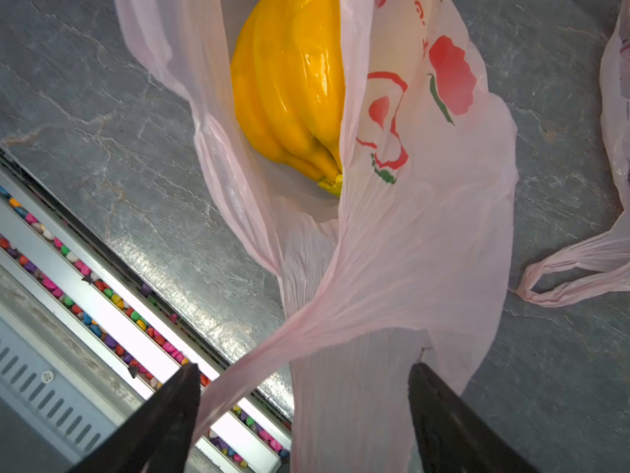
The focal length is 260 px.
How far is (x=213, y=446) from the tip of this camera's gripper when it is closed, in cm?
21.6

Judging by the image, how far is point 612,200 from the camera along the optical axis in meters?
0.316

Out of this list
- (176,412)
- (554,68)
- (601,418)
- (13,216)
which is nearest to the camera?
(176,412)

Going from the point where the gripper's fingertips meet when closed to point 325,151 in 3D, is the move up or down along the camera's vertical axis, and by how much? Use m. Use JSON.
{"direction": "up", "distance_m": 0.109}

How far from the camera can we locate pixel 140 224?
9.85 inches

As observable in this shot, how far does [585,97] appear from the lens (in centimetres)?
32.4

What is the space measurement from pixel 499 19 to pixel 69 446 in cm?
60.8

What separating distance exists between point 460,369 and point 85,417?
0.352 meters

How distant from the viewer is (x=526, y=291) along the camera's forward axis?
29.0 centimetres

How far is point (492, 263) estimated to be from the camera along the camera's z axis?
0.286 m

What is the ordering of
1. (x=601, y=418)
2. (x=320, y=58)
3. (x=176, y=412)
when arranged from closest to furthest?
(x=176, y=412), (x=320, y=58), (x=601, y=418)

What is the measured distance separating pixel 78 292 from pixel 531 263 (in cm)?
45.9

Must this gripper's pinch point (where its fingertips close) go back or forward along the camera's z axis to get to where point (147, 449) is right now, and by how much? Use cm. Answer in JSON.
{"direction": "back", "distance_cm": 3.5}

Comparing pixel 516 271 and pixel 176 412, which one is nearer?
pixel 176 412

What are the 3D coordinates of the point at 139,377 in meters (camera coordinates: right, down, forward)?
(-0.162, 0.121, 0.240)

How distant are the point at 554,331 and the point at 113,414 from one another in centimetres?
44.0

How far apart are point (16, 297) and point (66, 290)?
41 millimetres

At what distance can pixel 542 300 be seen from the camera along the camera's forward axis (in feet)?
0.954

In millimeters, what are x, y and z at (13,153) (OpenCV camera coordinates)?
(-295, -76, 242)

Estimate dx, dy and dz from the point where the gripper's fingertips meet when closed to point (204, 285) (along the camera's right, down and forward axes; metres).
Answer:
(-0.104, -0.004, 0.156)

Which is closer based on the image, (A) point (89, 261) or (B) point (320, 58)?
(B) point (320, 58)

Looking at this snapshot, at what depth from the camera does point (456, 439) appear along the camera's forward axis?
7.0cm

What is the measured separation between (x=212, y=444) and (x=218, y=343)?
84 mm

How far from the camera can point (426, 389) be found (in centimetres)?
8.7

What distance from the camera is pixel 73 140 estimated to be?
0.818 feet

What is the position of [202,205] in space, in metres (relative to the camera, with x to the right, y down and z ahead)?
(-0.113, -0.029, 0.259)

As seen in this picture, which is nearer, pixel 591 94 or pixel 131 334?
pixel 131 334
